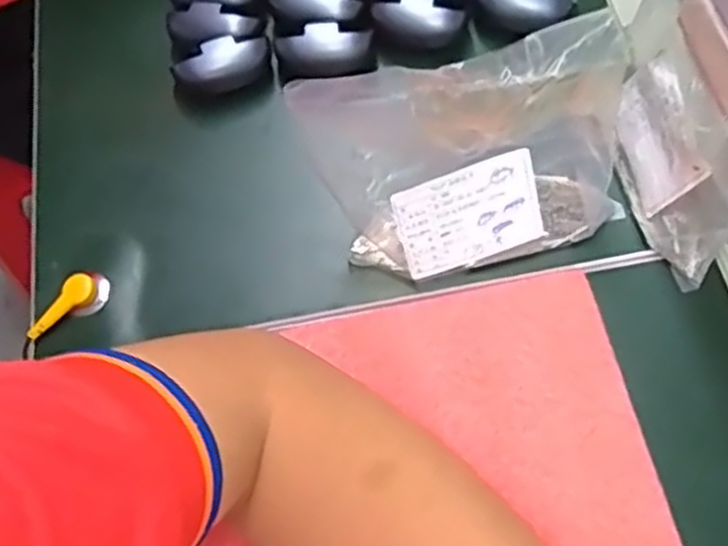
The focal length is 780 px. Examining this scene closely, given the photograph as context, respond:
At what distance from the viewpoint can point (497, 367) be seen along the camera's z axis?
1.216ft

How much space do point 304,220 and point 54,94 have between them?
17.2cm

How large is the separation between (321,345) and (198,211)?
0.367 ft

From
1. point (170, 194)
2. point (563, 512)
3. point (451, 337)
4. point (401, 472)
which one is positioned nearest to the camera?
point (401, 472)

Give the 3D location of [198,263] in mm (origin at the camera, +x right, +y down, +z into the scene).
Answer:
(-88, -6, 423)

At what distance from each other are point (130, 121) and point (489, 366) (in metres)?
0.248

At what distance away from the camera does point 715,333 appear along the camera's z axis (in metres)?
0.381

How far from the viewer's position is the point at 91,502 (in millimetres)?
214

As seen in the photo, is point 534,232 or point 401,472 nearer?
point 401,472

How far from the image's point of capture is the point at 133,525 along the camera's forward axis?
22.4 cm

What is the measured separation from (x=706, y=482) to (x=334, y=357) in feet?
0.595

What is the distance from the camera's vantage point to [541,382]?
36.5 centimetres

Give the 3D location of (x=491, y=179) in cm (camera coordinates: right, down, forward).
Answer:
(6.1, -4.5, 37.4)

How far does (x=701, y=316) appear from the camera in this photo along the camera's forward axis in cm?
38.6

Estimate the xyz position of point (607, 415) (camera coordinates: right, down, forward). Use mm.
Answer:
(112, 65, 356)

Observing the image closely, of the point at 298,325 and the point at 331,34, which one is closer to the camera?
the point at 298,325

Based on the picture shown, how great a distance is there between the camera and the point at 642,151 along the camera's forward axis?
39.5 centimetres

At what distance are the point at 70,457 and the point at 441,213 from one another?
215 millimetres

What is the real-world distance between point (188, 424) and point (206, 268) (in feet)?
0.582

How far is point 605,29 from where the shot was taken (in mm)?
328

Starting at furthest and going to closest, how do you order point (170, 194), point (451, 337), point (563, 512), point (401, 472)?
point (170, 194), point (451, 337), point (563, 512), point (401, 472)

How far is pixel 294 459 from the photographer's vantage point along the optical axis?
288 millimetres
